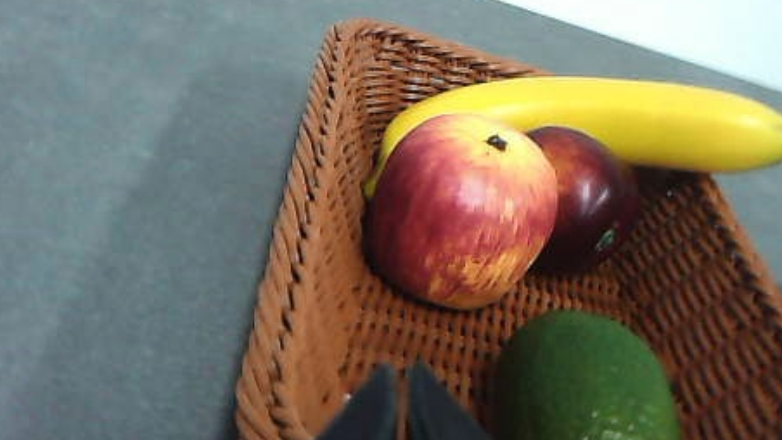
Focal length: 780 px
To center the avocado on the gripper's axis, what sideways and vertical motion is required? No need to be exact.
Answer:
Shift 5 cm to the right and 6 cm down.
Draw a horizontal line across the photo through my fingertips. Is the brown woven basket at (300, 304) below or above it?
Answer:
The brown woven basket at (300, 304) appears above the fingertips in the photo.
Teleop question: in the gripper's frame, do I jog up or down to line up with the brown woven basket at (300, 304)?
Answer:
In the gripper's own frame, pointing straight at the brown woven basket at (300, 304) requires the gripper to move down.
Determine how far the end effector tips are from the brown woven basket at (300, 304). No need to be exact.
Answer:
roughly 10 cm
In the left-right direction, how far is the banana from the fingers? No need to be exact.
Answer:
Roughly 9 cm to the right.
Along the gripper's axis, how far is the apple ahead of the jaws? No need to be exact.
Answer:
About 16 cm, forward only.
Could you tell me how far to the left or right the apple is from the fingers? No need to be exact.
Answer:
I'd say 2 cm to the right.
